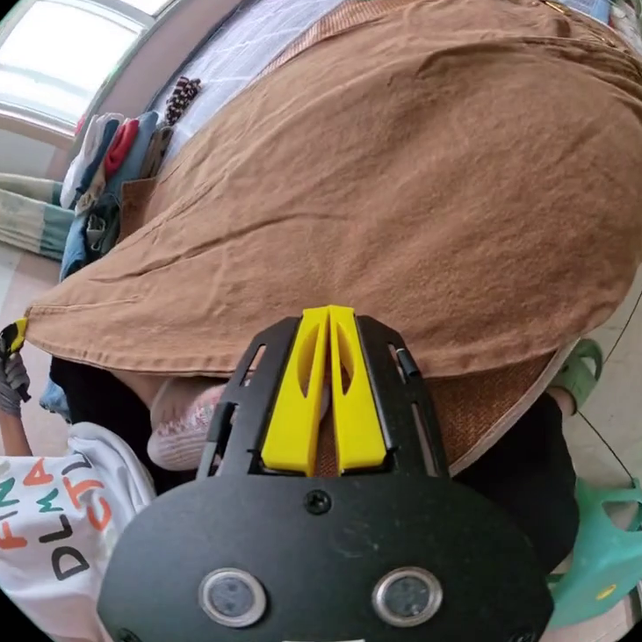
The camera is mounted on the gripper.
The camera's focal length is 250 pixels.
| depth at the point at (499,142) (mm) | 132 |
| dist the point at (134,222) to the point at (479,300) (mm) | 770 |
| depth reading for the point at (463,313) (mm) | 137 |
